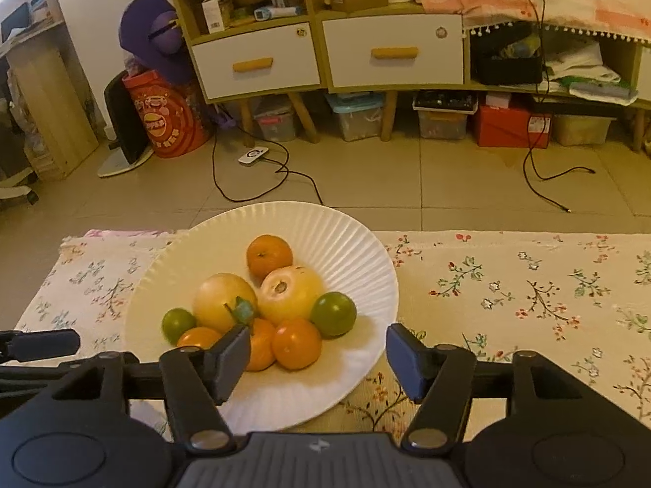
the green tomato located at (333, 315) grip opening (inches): 1.1
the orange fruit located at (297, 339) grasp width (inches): 1.2
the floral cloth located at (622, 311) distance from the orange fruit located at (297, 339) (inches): 10.4
